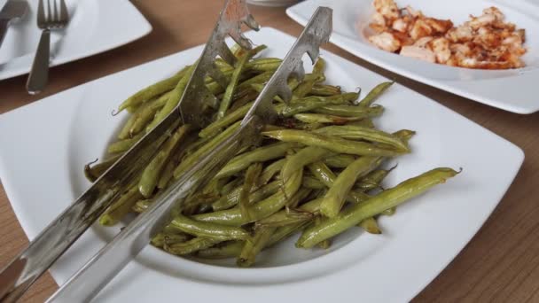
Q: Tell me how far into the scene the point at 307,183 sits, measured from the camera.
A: The camera is separated from the point at 307,183 by 473mm.
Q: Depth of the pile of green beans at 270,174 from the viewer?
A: The z-distance from the camera to the pile of green beans at 270,174 is 470mm.
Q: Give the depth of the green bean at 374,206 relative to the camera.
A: The camera's distance to the green bean at 374,206 comes out to 442mm.
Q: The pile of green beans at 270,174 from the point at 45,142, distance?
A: The segment joining the pile of green beans at 270,174 and the point at 45,142 has a length of 161mm.
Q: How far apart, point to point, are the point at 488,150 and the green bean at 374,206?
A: The distance from the point at 488,150 to the green bean at 374,206 is 99mm.
